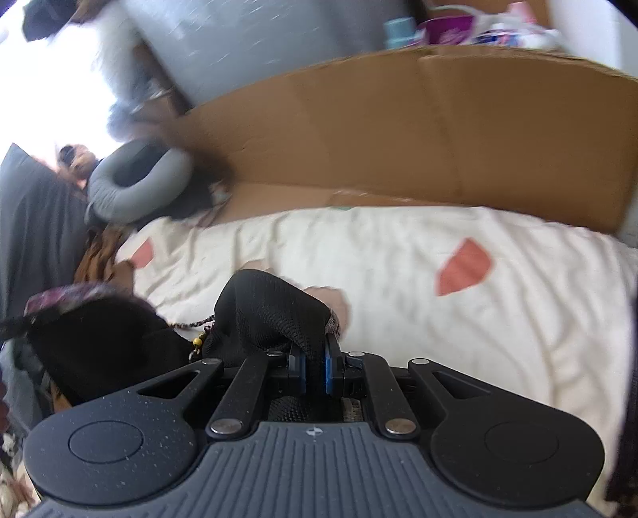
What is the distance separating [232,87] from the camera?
1.468ft

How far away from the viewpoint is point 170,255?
0.521 meters

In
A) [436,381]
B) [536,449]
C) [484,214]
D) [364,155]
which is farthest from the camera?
[364,155]

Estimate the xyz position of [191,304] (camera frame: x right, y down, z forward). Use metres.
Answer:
(-0.191, 0.049, 0.438)

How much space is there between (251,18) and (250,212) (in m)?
0.362

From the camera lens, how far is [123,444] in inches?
1.77

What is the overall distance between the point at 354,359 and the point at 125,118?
78.5 cm

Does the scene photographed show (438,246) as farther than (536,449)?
Yes

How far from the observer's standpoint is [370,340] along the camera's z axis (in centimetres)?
29.0

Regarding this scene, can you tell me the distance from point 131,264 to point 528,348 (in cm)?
64.1

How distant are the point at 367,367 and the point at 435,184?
0.334 meters

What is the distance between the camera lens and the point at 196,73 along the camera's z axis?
17.98 inches

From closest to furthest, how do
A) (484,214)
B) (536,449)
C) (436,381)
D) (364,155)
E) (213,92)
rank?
(536,449) < (436,381) < (484,214) < (364,155) < (213,92)

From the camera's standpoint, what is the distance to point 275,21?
310 mm

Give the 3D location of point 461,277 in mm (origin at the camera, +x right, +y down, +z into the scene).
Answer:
(151, 5, 284)

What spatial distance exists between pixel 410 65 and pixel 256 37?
25.8cm

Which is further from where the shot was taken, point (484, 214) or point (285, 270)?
point (285, 270)

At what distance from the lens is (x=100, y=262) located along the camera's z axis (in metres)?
0.537

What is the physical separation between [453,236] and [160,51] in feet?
2.137

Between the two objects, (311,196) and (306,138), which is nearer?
(306,138)

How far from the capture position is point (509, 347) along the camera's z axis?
0.219 metres

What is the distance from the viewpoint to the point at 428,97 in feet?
0.831

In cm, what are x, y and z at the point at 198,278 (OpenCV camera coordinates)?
(-18.8, 1.0, 46.1)
